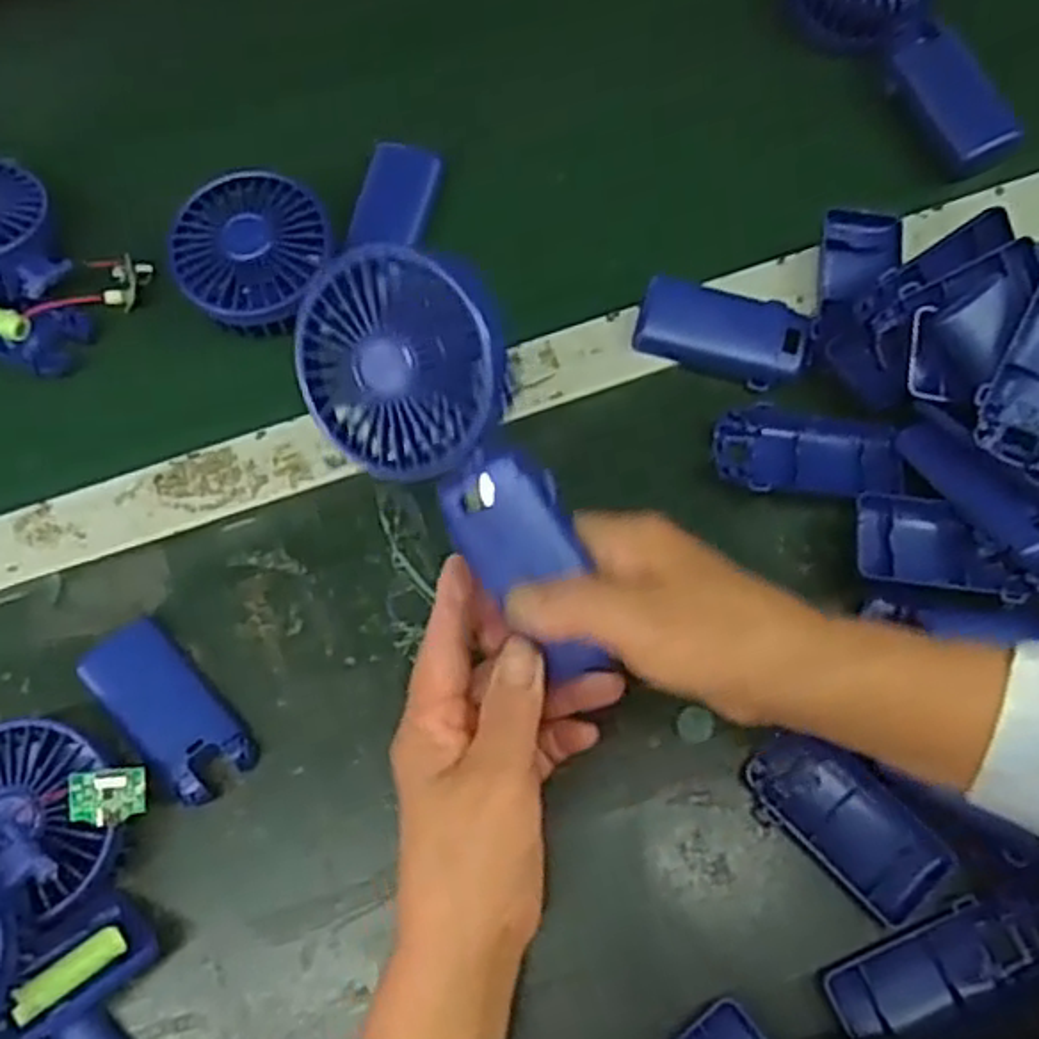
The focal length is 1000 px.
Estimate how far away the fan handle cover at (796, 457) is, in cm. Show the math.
Edges: (711, 447), (901, 458)
Physical size ≈ 9.9 cm
Size in the image = √((901 - 711)² + (458 - 447)²) = 190 px
Depth = focal length × physical size / size in the image = 1000 × 9.9 / 190 = 52.1 cm
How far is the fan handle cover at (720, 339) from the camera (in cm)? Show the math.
Edges: (639, 313), (808, 356)
Physical size ≈ 9.5 cm
Size in the image = √((808 - 639)² + (356 - 313)²) = 174 px
Depth = focal length × physical size / size in the image = 1000 × 9.5 / 174 = 54.6 cm
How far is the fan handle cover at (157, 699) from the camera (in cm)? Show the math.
Edges: (91, 648), (213, 797)
Physical size ≈ 9.4 cm
Size in the image = √((213 - 91)² + (797 - 648)²) = 193 px
Depth = focal length × physical size / size in the image = 1000 × 9.4 / 193 = 48.7 cm
